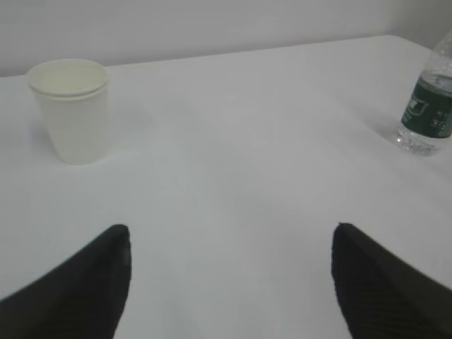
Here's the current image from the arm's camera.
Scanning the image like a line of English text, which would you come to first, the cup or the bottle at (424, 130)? the cup
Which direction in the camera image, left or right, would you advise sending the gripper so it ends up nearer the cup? left
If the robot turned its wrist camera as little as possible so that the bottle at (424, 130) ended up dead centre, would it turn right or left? right
